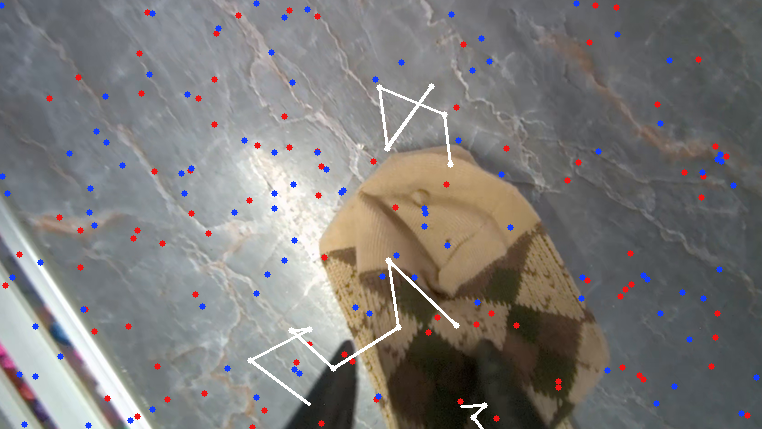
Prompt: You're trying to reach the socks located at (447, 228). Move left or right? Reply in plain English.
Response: To grasp the socks located at (447, 228), the jaws have to slide right.

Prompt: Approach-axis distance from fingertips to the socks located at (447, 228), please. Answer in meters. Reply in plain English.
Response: In the pointing direction, the distance still to close between the jaws and the socks located at (447, 228) is 0.04 meters.

